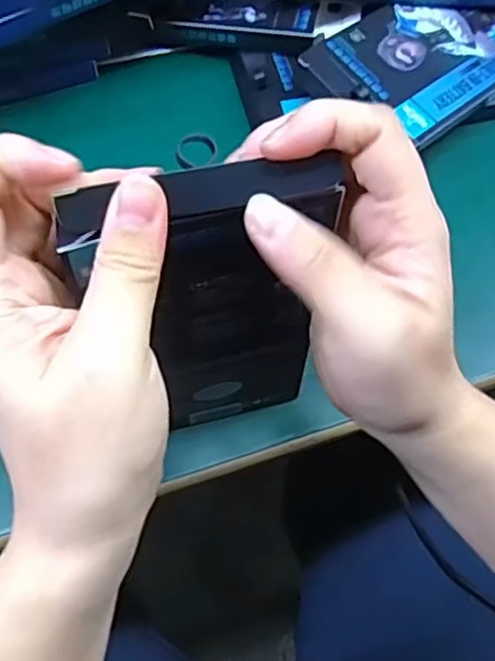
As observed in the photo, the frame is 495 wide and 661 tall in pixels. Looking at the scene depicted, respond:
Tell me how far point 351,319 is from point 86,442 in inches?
3.40

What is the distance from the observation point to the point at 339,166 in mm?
214

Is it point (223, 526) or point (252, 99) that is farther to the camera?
point (223, 526)

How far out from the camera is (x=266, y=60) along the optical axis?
445mm

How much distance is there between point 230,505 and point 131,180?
2.668ft

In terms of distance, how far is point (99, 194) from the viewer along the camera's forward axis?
0.199m

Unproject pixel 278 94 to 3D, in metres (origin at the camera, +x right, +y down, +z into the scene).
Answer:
(0.021, -0.160, 0.433)

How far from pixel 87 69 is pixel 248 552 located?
71.2 cm

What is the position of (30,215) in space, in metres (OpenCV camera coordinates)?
(-0.069, -0.037, 0.208)

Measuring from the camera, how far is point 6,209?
0.674ft

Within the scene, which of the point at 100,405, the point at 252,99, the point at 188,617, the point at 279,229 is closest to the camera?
the point at 100,405

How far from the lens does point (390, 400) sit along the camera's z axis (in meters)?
0.218

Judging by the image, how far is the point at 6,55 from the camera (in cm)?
41.0

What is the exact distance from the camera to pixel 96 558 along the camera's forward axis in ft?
0.668

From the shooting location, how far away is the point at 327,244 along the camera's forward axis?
0.678 feet

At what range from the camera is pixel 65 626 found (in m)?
0.210

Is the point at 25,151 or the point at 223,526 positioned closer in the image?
the point at 25,151

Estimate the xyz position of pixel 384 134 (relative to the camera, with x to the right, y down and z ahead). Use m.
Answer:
(0.044, -0.063, 0.205)

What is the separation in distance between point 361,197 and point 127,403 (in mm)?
105

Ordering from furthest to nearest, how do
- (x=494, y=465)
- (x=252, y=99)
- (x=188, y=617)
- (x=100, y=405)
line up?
(x=188, y=617) > (x=252, y=99) > (x=494, y=465) > (x=100, y=405)

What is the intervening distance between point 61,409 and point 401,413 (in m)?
0.110

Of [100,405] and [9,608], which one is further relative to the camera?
[9,608]
